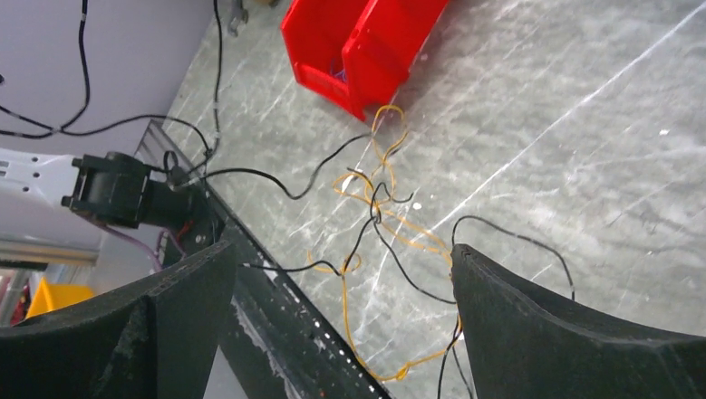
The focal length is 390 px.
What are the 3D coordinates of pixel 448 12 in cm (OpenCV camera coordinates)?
(8.8, -17.3, 36.0)

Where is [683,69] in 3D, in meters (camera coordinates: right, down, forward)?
(0.199, -0.079, 0.232)

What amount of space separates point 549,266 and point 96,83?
0.765m

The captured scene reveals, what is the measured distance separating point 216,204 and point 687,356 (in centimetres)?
54.6

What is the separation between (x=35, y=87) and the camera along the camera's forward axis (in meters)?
0.643

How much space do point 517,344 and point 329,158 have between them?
34.4 centimetres

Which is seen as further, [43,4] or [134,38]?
[134,38]

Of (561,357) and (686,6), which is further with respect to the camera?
(686,6)

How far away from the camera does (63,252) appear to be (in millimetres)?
758

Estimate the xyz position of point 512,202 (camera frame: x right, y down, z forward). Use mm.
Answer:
(114, 2, 280)

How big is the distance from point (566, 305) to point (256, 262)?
15.85 inches

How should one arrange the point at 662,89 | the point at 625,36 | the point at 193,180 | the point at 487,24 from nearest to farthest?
the point at 662,89 < the point at 625,36 < the point at 487,24 < the point at 193,180

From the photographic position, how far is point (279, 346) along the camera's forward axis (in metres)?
0.395

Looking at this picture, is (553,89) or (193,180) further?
(193,180)

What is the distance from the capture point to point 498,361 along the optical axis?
9.8 cm

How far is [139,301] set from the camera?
0.086 m

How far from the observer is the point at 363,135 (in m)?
0.392

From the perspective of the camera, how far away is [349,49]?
315 millimetres

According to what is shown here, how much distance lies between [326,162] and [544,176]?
0.219 meters

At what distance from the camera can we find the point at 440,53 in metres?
0.355

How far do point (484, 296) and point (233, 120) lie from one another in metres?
0.526

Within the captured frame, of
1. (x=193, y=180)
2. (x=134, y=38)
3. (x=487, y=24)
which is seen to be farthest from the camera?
(x=134, y=38)

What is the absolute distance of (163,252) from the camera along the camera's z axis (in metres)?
0.601
